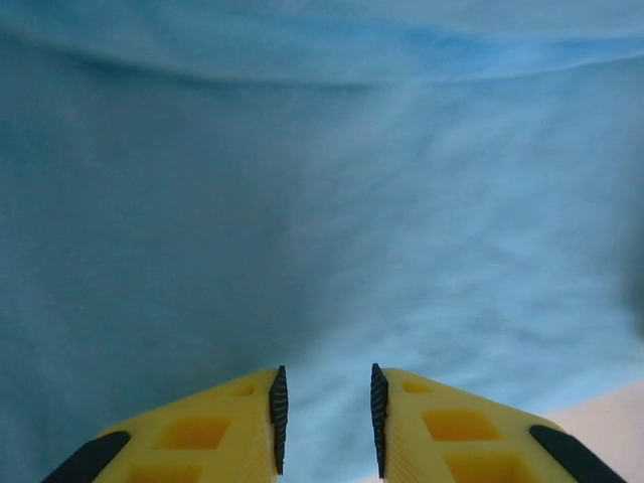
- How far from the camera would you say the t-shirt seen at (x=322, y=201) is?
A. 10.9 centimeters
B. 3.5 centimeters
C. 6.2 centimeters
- A
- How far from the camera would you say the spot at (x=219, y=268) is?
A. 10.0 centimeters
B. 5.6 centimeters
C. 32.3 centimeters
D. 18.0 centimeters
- A
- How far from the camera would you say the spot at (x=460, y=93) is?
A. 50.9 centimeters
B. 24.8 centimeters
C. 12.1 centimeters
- C
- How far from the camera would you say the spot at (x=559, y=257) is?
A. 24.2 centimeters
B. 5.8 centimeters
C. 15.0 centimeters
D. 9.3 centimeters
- C
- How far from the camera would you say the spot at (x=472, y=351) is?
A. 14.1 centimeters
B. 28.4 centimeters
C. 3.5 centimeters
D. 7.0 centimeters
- A
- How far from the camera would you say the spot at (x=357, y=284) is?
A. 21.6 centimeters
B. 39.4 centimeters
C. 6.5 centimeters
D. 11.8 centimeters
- D
